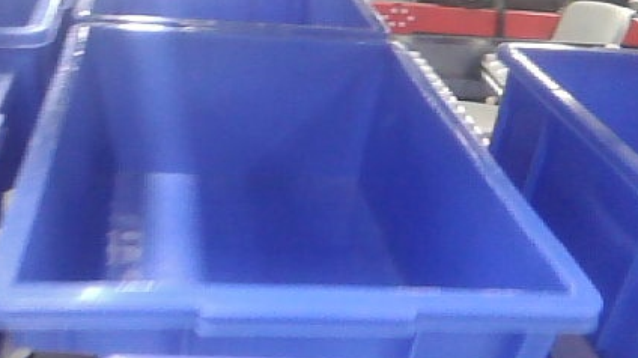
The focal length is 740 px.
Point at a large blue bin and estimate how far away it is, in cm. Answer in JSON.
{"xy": [235, 193], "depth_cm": 80.7}
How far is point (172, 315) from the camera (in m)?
0.38
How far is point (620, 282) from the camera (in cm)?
58.2
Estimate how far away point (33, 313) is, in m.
0.37
